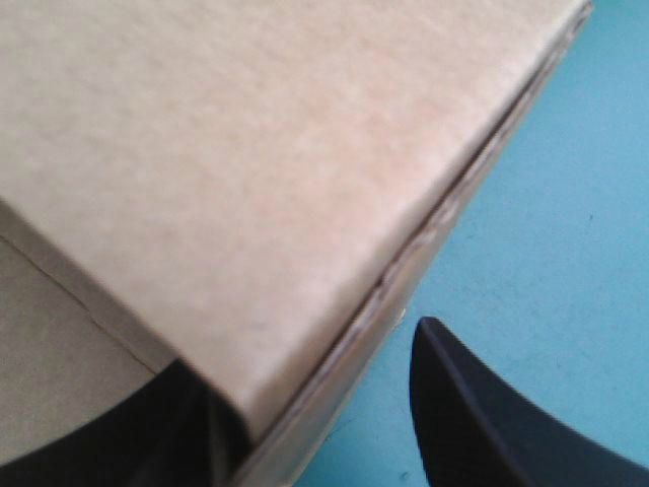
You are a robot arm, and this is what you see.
Work out whether pixel <589, 93> or pixel <506, 332> is the more distant one.
pixel <589, 93>

Need the closer of pixel <434, 309> and pixel <544, 174> to the camera.
pixel <434, 309>

How far does the camera sit from pixel <590, 45> in centimeters?
about 34.3 cm

How much distance separates the camera from pixel <598, 379> in centimeters?
about 24.5 cm

How far off is pixel <448, 280> from whoever took this picture in centimeters?
about 26.4 cm

How much is the distance from pixel <598, 379> to pixel <544, 174> in centimeters?
about 11.6 cm

